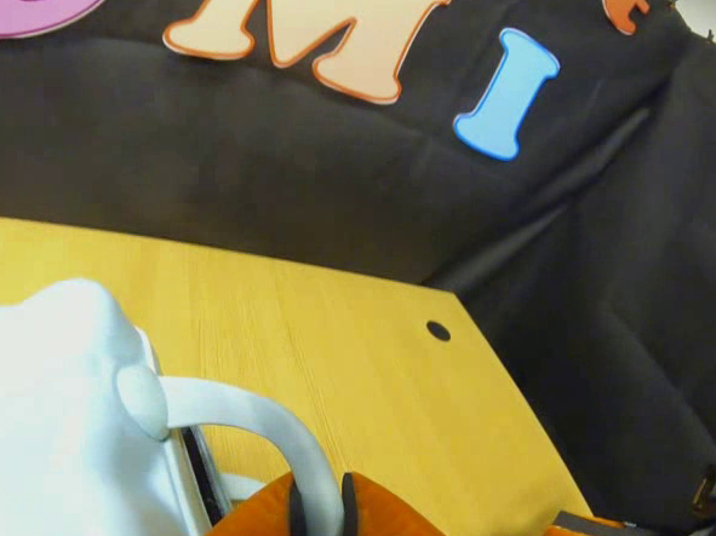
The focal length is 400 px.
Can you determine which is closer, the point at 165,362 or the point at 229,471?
the point at 229,471

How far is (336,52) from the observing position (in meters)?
0.465

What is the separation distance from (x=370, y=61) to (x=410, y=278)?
50.4 centimetres

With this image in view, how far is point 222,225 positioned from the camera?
58.2cm

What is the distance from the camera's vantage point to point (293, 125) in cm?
51.7

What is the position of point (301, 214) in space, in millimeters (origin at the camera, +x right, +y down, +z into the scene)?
(-91, -100, 621)

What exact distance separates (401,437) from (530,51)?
2.454ft

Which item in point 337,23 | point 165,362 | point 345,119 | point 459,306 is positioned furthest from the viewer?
point 459,306

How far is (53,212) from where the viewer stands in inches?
17.62

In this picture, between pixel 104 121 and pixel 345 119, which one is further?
pixel 345 119

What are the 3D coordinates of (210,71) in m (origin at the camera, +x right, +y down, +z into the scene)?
(-0.184, -0.299, 0.421)

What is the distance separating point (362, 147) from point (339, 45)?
7.38 inches

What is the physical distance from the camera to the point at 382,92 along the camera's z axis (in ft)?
1.736

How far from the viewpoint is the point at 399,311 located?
676mm

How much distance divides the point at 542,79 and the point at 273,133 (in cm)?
51.4

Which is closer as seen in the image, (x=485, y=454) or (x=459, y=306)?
(x=485, y=454)

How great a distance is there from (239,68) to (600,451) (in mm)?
1117

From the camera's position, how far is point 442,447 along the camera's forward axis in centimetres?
44.2

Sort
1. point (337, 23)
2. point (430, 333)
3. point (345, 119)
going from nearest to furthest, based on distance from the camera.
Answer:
point (337, 23)
point (345, 119)
point (430, 333)

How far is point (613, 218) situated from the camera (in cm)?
81.7

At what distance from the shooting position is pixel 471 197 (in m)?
0.725

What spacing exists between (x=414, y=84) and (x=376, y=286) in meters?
0.411

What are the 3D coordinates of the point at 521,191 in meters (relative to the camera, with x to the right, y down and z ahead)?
(0.347, -0.192, 0.763)
